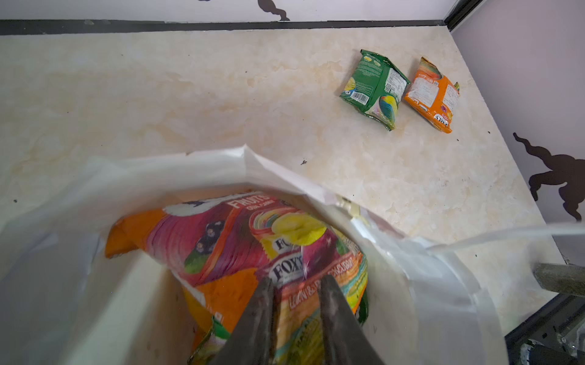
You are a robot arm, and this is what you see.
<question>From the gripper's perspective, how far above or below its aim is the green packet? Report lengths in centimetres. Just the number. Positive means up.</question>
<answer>5</answer>
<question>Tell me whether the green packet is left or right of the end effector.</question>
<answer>right</answer>
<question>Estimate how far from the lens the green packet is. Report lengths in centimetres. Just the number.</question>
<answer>43</answer>
